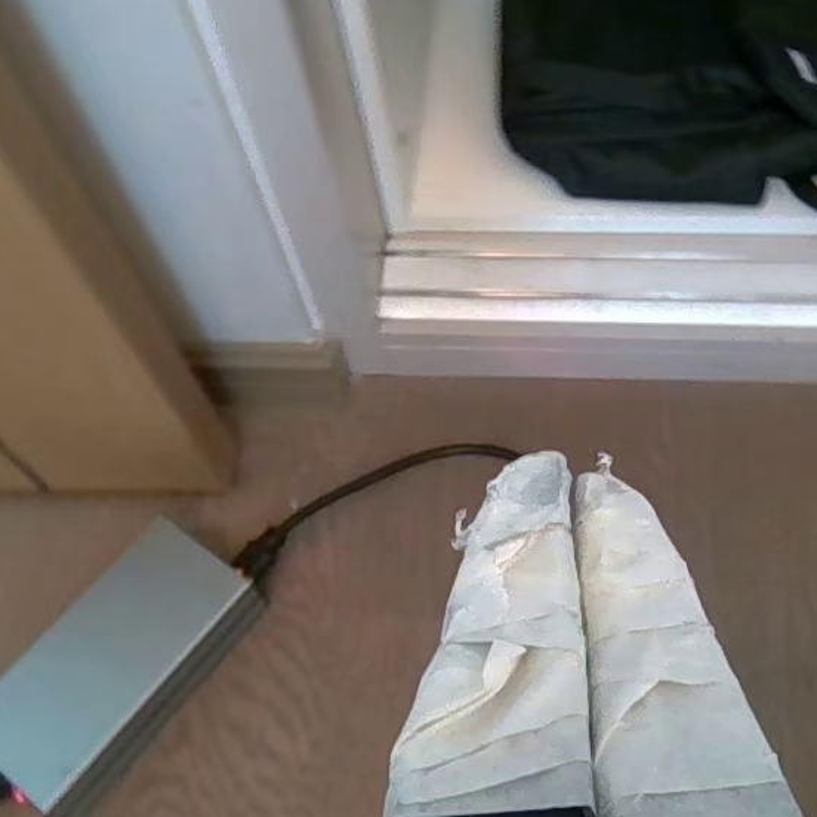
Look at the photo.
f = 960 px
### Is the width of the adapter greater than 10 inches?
no

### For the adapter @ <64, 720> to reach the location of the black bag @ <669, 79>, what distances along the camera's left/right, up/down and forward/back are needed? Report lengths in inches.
17.9 inches right, then 19.6 inches up, then 2.5 inches forward

